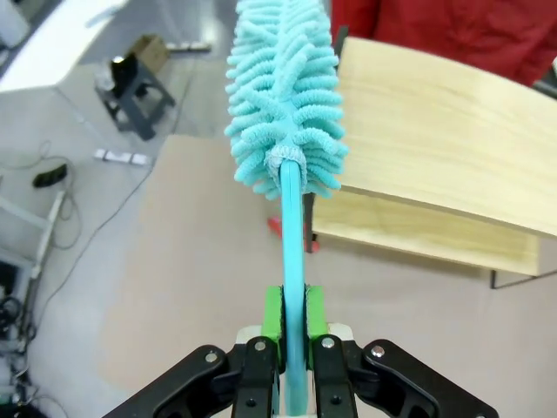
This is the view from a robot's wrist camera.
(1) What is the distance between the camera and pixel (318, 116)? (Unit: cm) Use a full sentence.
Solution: From the lens, pixel (318, 116) is about 14.6 centimetres away.
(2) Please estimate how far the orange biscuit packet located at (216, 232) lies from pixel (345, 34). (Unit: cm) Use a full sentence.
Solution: The camera can't see the orange biscuit packet from here.
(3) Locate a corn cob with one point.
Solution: I can't answer that: there isn't a corn cob in the photo.
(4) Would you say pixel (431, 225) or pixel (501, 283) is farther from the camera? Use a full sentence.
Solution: Of the two, pixel (431, 225) and pixel (501, 283), the farther is pixel (501, 283).
